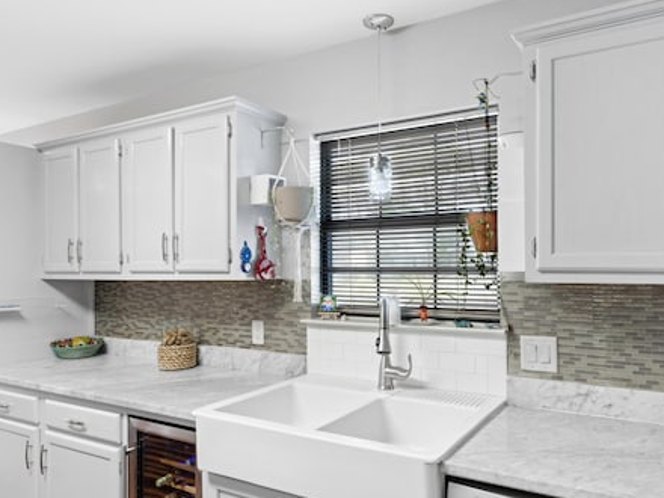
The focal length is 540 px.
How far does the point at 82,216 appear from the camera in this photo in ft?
10.2

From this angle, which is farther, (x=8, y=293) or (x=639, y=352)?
(x=8, y=293)

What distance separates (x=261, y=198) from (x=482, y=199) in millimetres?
982

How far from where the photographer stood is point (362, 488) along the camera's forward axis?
59.5 inches

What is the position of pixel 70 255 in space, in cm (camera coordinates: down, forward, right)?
(4, 315, -145)

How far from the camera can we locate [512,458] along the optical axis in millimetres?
1440

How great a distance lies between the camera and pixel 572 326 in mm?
1864

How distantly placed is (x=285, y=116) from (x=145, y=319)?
4.90 feet

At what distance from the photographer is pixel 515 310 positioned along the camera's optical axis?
199 cm

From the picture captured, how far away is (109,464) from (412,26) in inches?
88.5

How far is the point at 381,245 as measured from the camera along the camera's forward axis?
2.51m

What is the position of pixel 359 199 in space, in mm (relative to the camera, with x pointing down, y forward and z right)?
(-235, 2566, 140)

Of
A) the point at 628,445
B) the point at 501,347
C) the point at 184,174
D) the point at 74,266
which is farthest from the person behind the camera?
the point at 74,266

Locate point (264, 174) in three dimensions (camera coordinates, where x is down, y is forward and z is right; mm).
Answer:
(-353, 2577, -310)

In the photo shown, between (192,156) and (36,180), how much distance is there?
1294 millimetres

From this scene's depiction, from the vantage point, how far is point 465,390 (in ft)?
6.82

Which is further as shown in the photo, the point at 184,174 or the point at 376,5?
the point at 184,174

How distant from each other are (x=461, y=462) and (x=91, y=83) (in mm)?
2845

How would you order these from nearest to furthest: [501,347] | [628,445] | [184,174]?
[628,445], [501,347], [184,174]

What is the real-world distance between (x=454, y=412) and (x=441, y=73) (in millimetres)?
1368

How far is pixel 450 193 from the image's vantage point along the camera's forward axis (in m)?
2.29

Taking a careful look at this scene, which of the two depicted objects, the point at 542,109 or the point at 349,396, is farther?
the point at 349,396

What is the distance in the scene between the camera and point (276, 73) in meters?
2.74
